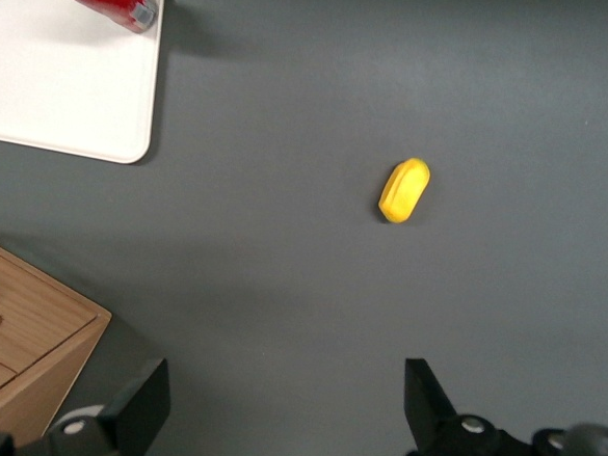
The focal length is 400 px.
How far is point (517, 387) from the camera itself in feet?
1.919

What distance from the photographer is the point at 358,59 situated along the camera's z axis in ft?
1.614

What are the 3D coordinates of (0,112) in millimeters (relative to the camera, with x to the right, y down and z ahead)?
(-388, -148, 511)

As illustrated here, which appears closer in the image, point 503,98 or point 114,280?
point 503,98

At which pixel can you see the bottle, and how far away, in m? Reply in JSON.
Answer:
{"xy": [107, 0], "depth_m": 0.396}

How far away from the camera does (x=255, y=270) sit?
1.812 feet

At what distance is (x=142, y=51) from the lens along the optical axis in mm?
492

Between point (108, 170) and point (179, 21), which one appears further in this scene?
point (108, 170)

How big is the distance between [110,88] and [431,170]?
1.384 ft

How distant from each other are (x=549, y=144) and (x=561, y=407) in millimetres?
393

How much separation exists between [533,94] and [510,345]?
34.6cm

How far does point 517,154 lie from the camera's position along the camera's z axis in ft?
1.684

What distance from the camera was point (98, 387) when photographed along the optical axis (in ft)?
1.955

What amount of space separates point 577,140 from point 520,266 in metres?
0.178

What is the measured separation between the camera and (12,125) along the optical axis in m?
0.514

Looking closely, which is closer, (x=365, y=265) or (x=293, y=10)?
(x=293, y=10)

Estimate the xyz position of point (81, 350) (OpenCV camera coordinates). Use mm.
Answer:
(-287, 158, 515)

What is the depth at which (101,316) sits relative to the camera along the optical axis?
0.552 m
